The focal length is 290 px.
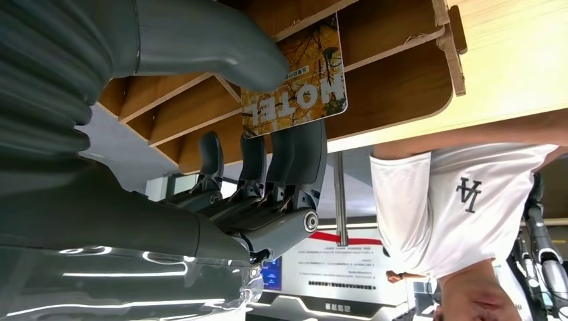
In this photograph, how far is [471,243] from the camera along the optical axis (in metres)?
0.609

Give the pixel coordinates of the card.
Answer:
(298, 74)

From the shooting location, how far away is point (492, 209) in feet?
1.958
